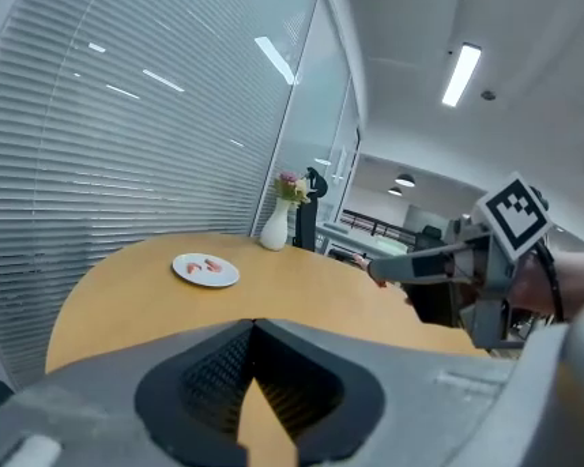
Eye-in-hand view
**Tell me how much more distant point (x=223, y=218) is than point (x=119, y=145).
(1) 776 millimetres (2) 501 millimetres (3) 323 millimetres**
(2) 501 millimetres

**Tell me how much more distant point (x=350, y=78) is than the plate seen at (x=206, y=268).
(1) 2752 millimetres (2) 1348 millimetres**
(2) 1348 millimetres

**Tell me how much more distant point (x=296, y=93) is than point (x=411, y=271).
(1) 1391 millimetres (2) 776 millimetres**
(2) 776 millimetres

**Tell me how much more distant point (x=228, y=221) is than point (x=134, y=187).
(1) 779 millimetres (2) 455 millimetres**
(2) 455 millimetres

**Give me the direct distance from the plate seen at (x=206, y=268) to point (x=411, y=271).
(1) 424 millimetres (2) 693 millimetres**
(1) 424 millimetres

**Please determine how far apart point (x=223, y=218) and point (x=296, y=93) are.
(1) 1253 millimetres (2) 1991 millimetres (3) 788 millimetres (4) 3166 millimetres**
(3) 788 millimetres

